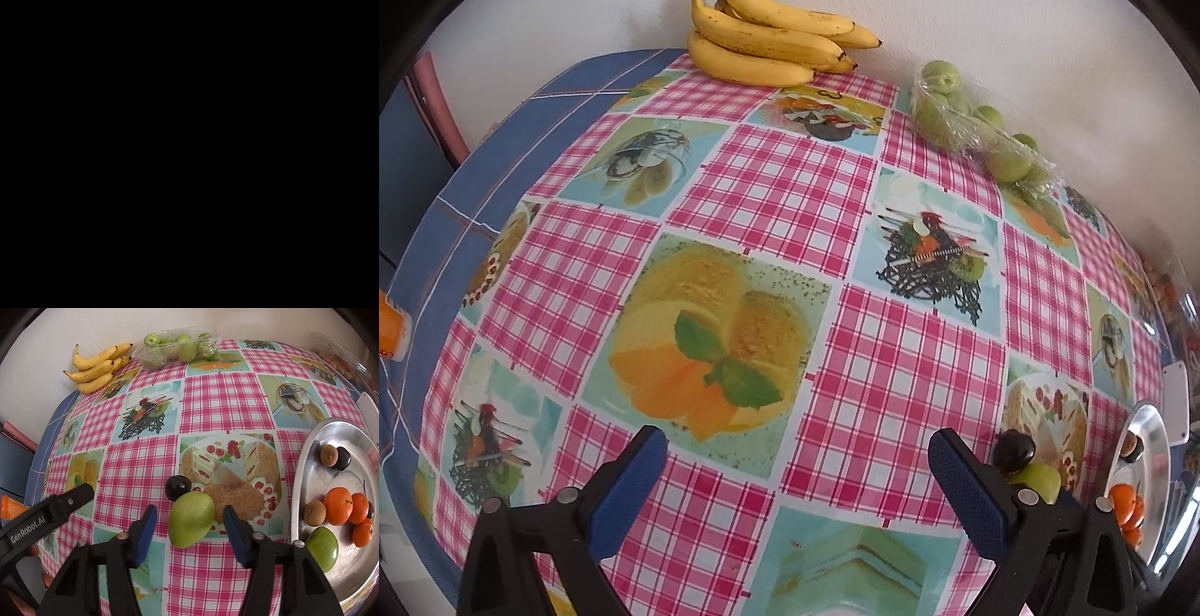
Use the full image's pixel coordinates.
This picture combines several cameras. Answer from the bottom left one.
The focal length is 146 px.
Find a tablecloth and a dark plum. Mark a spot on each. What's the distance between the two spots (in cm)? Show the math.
Tablecloth: pixel (220, 403), depth ≈ 18.5 cm
Dark plum: pixel (177, 487), depth ≈ 13.5 cm
Gap in the image plane ≈ 12.3 cm
Depth gap = 18.5 - 13.5 = 5.0 cm
Total distance = sqrt(gap in the image plane^2 + depth gap^2) = sqrt(12.3^2 + 5.0^2) = 13.3 cm
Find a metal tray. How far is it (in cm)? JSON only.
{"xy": [306, 459], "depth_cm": 10.3}
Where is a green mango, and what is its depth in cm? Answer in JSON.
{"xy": [191, 519], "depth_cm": 11.0}
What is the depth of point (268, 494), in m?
0.133
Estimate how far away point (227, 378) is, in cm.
19.9
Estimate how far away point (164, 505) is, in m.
0.156
